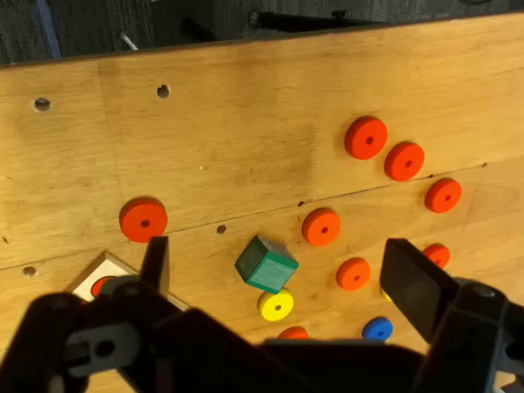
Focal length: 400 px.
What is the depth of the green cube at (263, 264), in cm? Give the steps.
Physical span ≈ 4.8 cm
Opposite edges: (244, 250), (287, 281)
Span in the image = √((287 - 244)² + (281 - 250)²) = 53 px
Distance = focal length · physical span / span in the image = 400 · 4.8 / 53 = 36.2 cm
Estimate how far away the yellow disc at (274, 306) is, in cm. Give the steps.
Physical span ≈ 3.9 cm
Opposite edges: (257, 309), (293, 303)
Span in the image = √((293 - 257)² + (309 - 303)²) = 36 px
Distance = focal length · physical span / span in the image = 400 · 3.9 / 36 = 43.3 cm
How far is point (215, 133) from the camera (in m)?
0.308
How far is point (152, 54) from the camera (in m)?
0.269
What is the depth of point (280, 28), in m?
1.026
